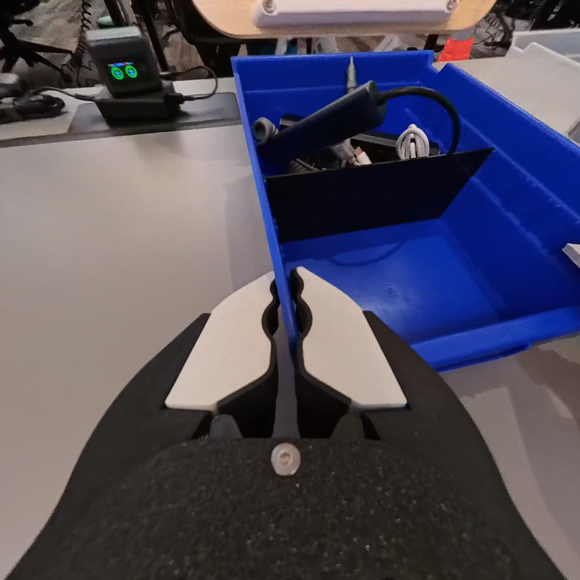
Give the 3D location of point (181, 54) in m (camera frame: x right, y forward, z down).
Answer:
(-1.027, 2.308, -2.236)

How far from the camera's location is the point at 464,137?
0.225 m

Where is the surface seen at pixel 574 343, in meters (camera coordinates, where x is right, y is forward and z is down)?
(0.236, 0.202, 0.044)

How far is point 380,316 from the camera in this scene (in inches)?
8.19

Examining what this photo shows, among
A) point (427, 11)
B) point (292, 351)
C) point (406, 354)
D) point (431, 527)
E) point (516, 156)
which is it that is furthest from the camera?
point (427, 11)

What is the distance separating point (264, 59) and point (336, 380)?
0.290m

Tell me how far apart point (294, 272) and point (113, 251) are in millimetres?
222

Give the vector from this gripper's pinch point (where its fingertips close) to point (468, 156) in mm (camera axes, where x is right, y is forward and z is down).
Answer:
(145, 54, -98)

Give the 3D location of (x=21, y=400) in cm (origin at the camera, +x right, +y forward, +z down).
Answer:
(-19.3, 17.5, 8.0)

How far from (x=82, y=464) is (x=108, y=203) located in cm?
31.6

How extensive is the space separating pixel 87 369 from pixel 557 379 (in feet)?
1.183

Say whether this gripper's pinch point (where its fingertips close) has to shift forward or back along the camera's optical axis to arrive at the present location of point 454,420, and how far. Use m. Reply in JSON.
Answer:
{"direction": "back", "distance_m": 0.083}

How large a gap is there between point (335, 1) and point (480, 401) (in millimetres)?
376

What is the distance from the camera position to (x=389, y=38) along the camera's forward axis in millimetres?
314

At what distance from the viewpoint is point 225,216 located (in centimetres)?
27.4

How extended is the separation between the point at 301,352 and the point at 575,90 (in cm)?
41.4

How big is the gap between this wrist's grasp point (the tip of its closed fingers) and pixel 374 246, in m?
0.136

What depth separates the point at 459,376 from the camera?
0.188m

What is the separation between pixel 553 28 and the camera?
204.2cm

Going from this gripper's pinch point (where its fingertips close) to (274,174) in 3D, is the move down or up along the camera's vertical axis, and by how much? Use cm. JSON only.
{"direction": "up", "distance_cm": 11.1}

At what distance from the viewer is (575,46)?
31.9 cm

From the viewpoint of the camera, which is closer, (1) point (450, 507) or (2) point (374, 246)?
(1) point (450, 507)

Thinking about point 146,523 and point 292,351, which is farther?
point 292,351

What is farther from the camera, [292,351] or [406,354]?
[292,351]

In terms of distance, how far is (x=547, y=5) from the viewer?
78.24 inches

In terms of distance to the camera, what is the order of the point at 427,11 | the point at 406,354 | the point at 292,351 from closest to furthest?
the point at 406,354 → the point at 292,351 → the point at 427,11

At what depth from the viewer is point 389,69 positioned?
0.251 meters
